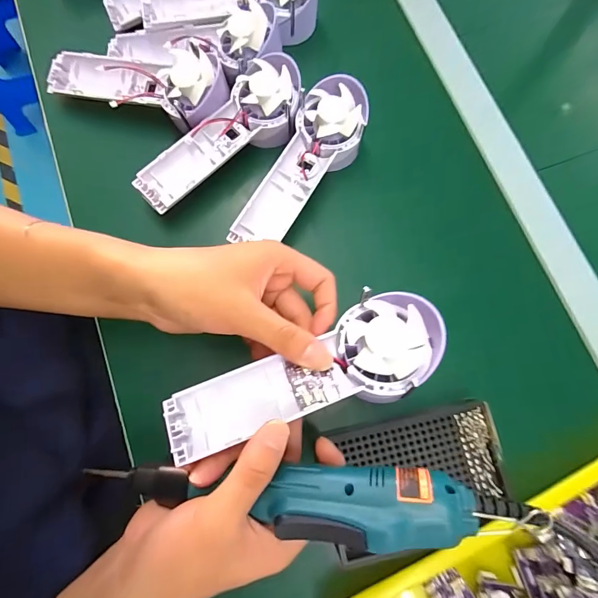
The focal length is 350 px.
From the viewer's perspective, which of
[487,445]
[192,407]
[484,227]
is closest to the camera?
[192,407]

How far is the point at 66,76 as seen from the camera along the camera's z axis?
0.348 m

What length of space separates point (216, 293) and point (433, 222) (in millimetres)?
434

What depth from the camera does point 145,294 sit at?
208mm

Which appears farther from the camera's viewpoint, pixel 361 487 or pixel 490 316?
pixel 490 316

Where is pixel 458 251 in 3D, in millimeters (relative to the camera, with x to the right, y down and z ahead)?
(241, -72, 530)

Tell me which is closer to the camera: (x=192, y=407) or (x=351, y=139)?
(x=192, y=407)

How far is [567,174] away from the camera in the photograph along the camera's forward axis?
1.882 ft

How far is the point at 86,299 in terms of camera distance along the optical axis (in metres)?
0.229

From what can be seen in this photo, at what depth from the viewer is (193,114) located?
31.4 cm

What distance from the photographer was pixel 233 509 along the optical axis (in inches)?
7.10

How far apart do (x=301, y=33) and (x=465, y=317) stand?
438 mm

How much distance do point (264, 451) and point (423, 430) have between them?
0.489 ft

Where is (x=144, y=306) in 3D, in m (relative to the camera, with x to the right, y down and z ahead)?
(-0.096, 0.005, 0.219)

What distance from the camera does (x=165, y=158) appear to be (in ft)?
1.038

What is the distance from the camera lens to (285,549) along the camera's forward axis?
20.4 centimetres

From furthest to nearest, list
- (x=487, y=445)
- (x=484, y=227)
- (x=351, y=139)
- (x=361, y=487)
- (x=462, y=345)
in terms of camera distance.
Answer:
(x=462, y=345) > (x=484, y=227) > (x=351, y=139) > (x=487, y=445) > (x=361, y=487)

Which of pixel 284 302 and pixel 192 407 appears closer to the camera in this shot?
pixel 192 407

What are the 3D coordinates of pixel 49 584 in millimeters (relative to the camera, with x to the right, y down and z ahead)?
(-175, 200, 246)

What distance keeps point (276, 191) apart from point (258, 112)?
0.076m

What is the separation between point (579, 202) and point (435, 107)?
0.340 metres

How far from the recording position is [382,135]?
19.78 inches
